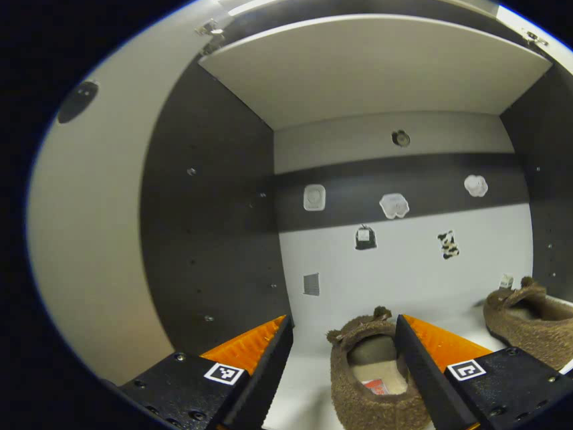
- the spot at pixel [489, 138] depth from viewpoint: 230 mm
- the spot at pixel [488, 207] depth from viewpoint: 237 mm
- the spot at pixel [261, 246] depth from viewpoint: 311 mm
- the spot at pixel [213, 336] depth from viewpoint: 171 mm
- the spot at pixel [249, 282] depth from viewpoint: 261 mm
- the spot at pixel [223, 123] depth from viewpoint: 247 mm
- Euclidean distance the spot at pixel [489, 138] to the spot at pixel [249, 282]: 481 mm
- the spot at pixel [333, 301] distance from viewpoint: 335 mm
